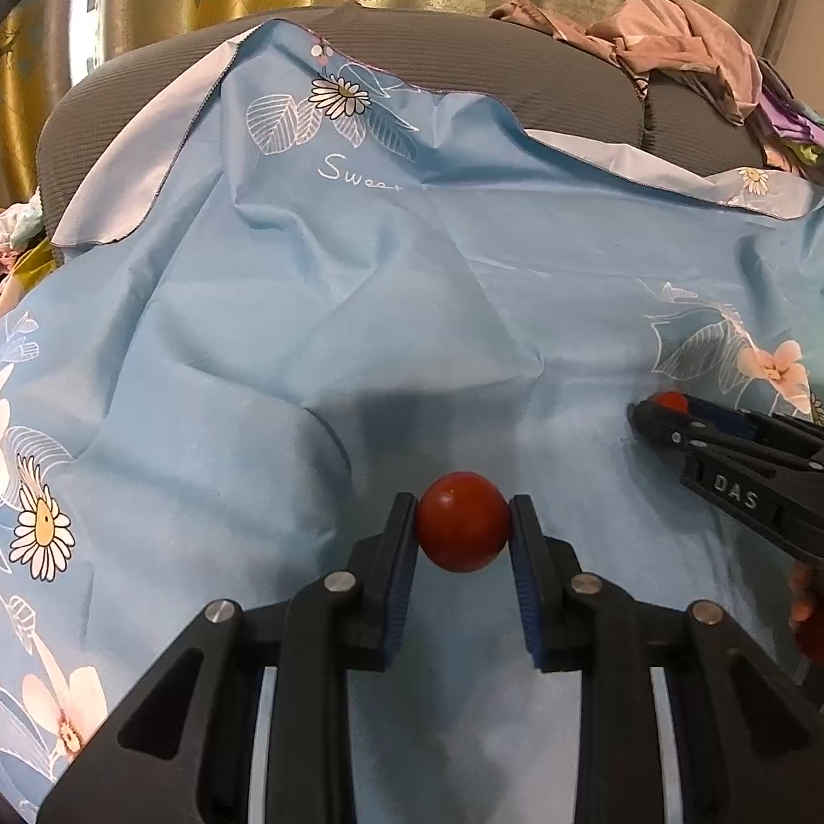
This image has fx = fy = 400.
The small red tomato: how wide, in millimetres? 29 mm
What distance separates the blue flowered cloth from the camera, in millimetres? 188 mm
